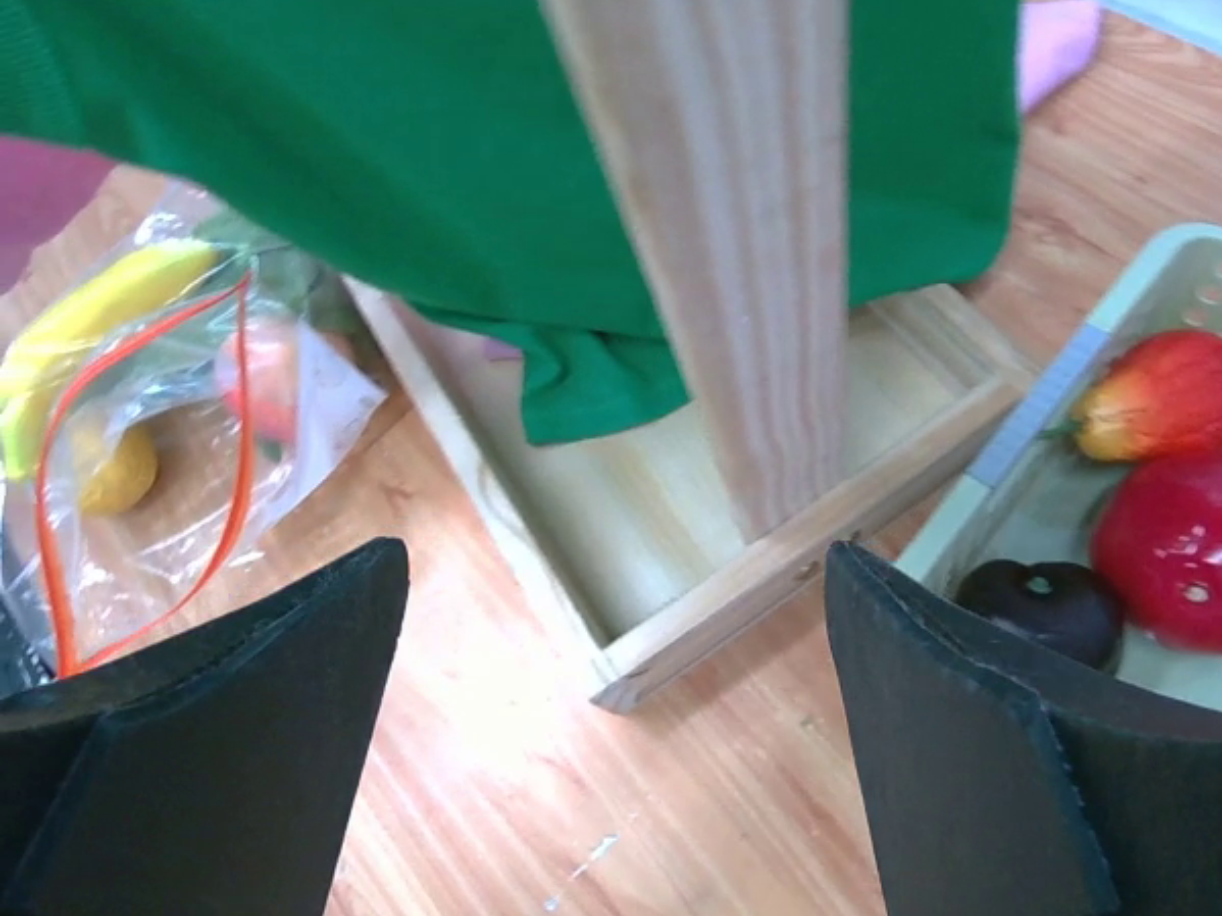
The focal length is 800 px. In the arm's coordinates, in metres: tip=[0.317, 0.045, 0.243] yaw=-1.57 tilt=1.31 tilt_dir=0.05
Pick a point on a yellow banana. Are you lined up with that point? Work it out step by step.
Yellow banana: at (160, 270)
Spot straight below the gripper: (728, 718)
Gap right in the picture ≈ -0.293 m
Gap up in the picture ≈ 0.228 m
Picture right, in the arm's axes = (cos(yaw), sin(yaw)) = (cos(-1.57), sin(-1.57)) = (0.001, -1.000)
Picture up, in the arm's axes = (-sin(yaw), cos(yaw)) = (1.000, 0.001)
Move = gap right * picture right + gap up * picture up = -0.293 * (0.001, -1.000) + 0.228 * (1.000, 0.001) = (0.228, 0.293) m
Goal = tip + move = (0.317, 0.045) + (0.228, 0.293) = (0.545, 0.338) m
Length of the move = sqrt(0.228^2 + 0.293^2) = 0.371 m
Lined up (within 0.02 m)? 0.371 >= 0.02, so no
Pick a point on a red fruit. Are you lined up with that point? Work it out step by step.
Red fruit: at (1198, 549)
Spot straight below the gripper: (728, 718)
Gap right in the picture ≈ 0.177 m
Gap up in the picture ≈ 0.045 m
Picture right, in the arm's axes = (cos(yaw), sin(yaw)) = (cos(-1.57), sin(-1.57)) = (0.001, -1.000)
Picture up, in the arm's axes = (-sin(yaw), cos(yaw)) = (1.000, 0.001)
Move = gap right * picture right + gap up * picture up = 0.177 * (0.001, -1.000) + 0.045 * (1.000, 0.001) = (0.045, -0.177) m
Goal = tip + move = (0.317, 0.045) + (0.045, -0.177) = (0.362, -0.132) m
Length of the move = sqrt(0.045^2 + (-0.177)^2) = 0.183 m
Lined up (within 0.02 m)? 0.183 >= 0.02, so no
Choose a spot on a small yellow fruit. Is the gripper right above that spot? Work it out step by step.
Small yellow fruit: at (115, 478)
Spot straight below the gripper: (728, 718)
Gap right in the picture ≈ -0.336 m
Gap up in the picture ≈ 0.130 m
Picture right, in the arm's axes = (cos(yaw), sin(yaw)) = (cos(-1.57), sin(-1.57)) = (0.001, -1.000)
Picture up, in the arm's axes = (-sin(yaw), cos(yaw)) = (1.000, 0.001)
Move = gap right * picture right + gap up * picture up = -0.336 * (0.001, -1.000) + 0.130 * (1.000, 0.001) = (0.130, 0.336) m
Goal = tip + move = (0.317, 0.045) + (0.130, 0.336) = (0.447, 0.381) m
Length of the move = sqrt(0.130^2 + 0.336^2) = 0.360 m
Lined up (within 0.02 m)? 0.360 >= 0.02, so no
